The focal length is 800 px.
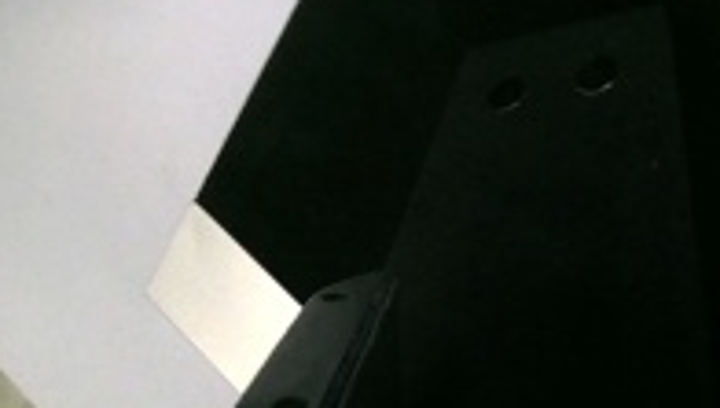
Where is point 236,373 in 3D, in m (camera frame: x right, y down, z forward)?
(-0.028, 0.040, 0.193)

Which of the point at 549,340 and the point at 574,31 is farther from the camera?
the point at 574,31

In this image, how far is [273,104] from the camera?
18.2cm

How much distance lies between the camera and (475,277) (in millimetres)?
96

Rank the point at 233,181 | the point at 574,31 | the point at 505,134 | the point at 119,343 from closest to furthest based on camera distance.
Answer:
the point at 505,134, the point at 574,31, the point at 233,181, the point at 119,343

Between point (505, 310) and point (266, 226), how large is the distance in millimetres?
102

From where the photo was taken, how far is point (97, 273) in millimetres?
219

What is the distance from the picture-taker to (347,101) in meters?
0.17

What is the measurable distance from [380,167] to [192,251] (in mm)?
57

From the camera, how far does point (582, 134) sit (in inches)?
4.08

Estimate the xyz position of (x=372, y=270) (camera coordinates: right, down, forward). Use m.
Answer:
(0.003, 0.014, 0.168)

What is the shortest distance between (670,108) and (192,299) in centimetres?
13.4

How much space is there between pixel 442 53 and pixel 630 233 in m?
0.08

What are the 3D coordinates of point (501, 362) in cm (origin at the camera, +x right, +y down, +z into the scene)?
(1.6, 1.7, 8.6)

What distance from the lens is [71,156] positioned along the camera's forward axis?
0.22 m

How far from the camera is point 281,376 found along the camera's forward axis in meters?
0.08

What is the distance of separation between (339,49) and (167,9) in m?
0.05

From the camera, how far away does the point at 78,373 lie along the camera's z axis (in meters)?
0.23

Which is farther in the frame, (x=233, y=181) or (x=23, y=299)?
(x=23, y=299)

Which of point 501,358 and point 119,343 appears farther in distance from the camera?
point 119,343

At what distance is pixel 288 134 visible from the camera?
18.0cm

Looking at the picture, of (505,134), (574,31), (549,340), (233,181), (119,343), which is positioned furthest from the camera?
(119,343)

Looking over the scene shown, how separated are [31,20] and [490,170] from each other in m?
0.16
